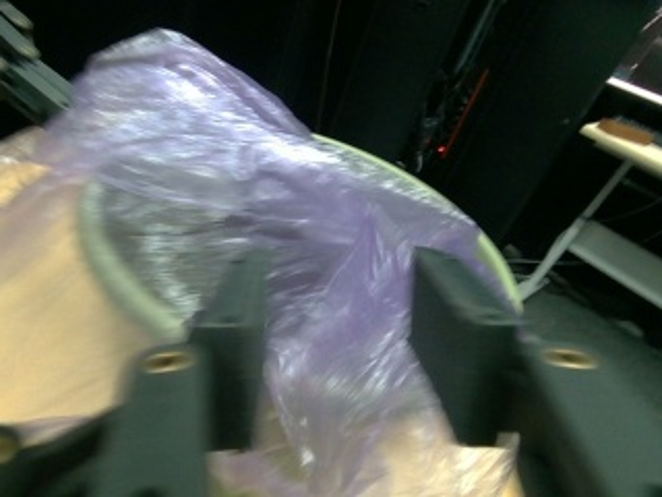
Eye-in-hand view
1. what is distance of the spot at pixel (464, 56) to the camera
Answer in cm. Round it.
About 200 cm.
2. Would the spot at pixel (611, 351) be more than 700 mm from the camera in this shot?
Yes.
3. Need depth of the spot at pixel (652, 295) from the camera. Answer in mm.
About 1766 mm.
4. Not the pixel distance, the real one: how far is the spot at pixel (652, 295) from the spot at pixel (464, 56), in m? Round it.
About 1.21 m.
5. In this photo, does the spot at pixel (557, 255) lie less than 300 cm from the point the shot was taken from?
Yes.
